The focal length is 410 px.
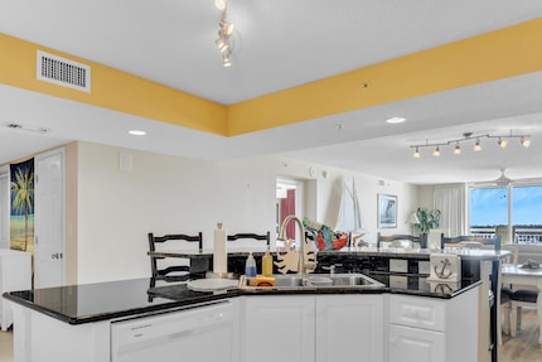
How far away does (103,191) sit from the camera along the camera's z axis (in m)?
4.28

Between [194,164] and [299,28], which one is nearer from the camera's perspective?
[299,28]

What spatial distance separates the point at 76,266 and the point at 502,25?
13.1 feet

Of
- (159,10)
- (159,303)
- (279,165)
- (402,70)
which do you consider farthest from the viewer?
(279,165)

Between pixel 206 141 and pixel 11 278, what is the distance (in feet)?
9.66

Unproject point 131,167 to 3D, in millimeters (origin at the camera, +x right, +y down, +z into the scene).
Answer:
(-1478, -136, 4492)

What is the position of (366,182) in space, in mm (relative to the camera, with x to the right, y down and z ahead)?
(1893, 35, 8011)

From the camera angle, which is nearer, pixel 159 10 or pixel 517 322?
pixel 159 10

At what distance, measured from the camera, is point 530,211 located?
29.9 feet

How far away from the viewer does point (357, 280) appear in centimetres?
251

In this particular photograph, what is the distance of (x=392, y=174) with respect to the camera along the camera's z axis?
8180 mm

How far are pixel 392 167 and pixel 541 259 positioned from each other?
9.07 ft

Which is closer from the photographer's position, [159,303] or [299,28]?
[159,303]

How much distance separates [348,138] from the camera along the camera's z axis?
145 inches

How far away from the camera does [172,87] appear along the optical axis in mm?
3188

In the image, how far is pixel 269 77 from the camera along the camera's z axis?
2.94 metres

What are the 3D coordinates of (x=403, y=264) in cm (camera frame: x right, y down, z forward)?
(90, 56, 269)

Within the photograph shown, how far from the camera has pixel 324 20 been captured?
7.04 feet

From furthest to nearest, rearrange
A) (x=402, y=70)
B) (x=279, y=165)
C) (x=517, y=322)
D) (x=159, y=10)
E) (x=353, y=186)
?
(x=353, y=186) > (x=279, y=165) > (x=517, y=322) > (x=402, y=70) > (x=159, y=10)

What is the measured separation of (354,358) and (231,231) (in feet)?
11.5

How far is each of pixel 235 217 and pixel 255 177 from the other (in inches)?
26.7

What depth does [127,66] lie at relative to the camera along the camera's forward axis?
2.78 metres

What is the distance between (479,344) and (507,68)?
1610mm
